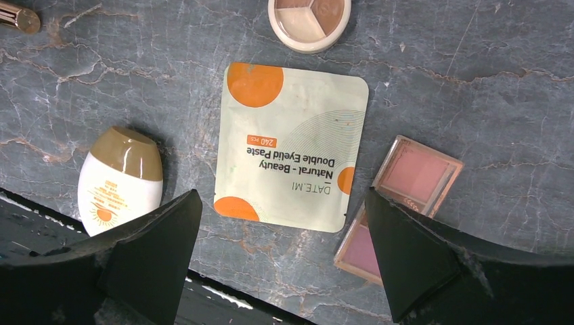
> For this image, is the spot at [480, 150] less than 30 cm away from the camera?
yes
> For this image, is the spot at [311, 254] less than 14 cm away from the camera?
no
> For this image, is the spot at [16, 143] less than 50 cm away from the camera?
yes
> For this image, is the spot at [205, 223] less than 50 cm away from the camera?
yes
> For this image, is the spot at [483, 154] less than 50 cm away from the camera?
yes
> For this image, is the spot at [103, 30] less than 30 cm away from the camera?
yes
